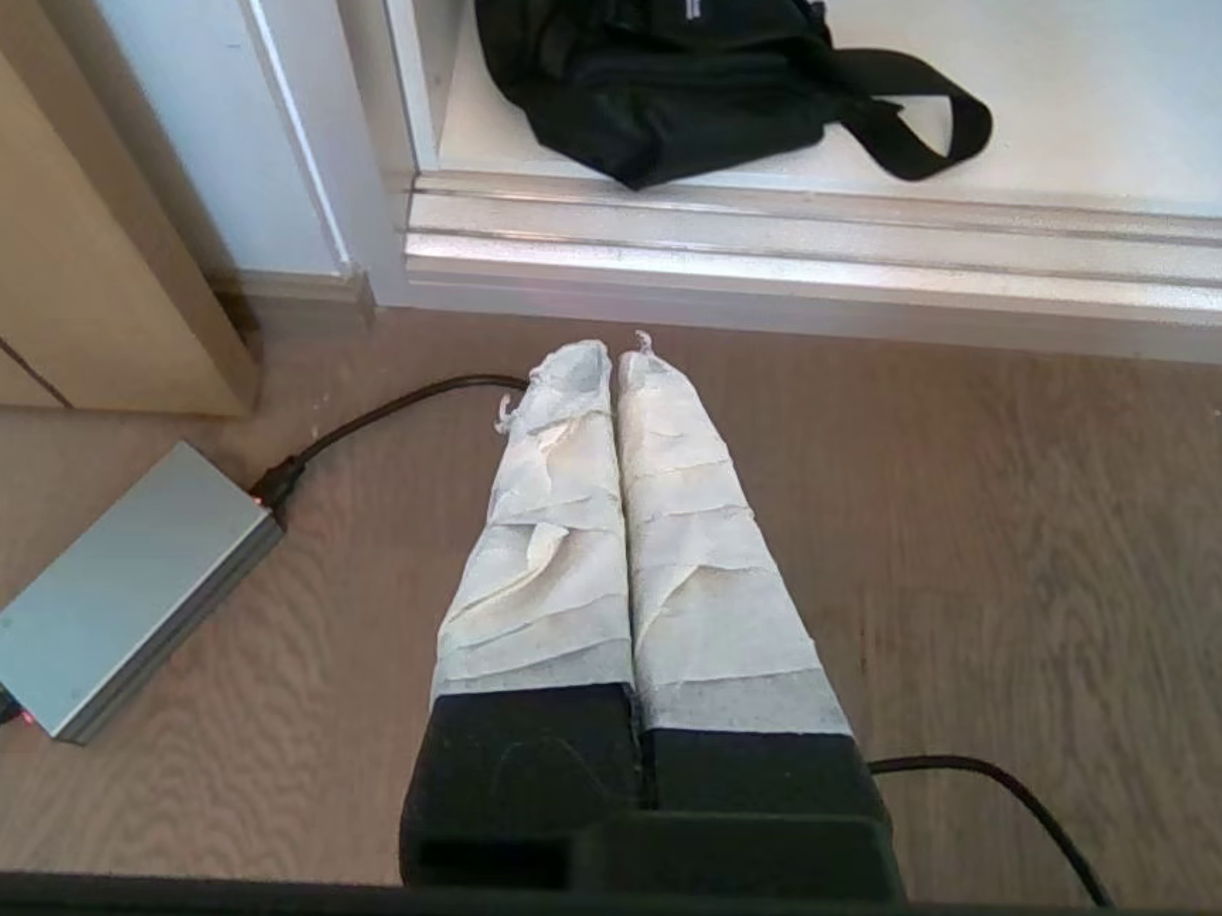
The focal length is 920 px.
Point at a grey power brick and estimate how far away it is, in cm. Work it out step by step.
Position in the image: (122, 593)
Edge pixels: (16, 704), (235, 484)
Apparent span = √((235 - 16)² + (704 - 484)²) = 310 px
True span ≈ 21.7 cm
Depth = focal length × true span / apparent span = 920 × 21.7 / 310 = 64.4 cm
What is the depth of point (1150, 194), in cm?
78.5
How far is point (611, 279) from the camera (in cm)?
78.9
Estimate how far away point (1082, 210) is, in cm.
78.4
